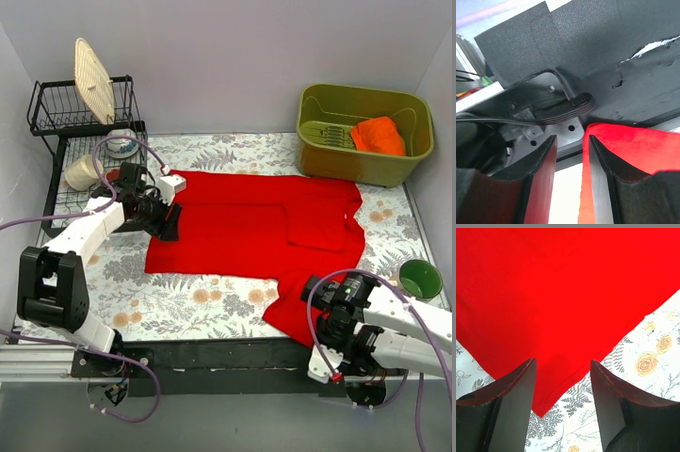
> what depth is the black board @ (x=620, y=70) at
In inches, please. Number only.
5.8
> Camera distance of the point at (x=604, y=179)? In inches, please. Number only.
2.8
> How far into the scene is the point at (x=652, y=34), counting from the camera? In inches, please. Number only.
5.3
> How far apart, point to point, are the point at (x=530, y=169) and the black board @ (x=620, y=70)? In inches, please. Number only.
4.3
> What's the camera's distance to the point at (x=580, y=90)? In inches, please. Number only.
6.2
> I'd like the distance from the camera to the point at (x=530, y=169). In inches, please. Number only.
3.1
> Work out how far the point at (x=533, y=91) is from the camera's viewpoint. In inches, please. Number only.
6.3
> what is distance of the point at (x=595, y=144) to the camera
In inches, please. Number only.
4.6
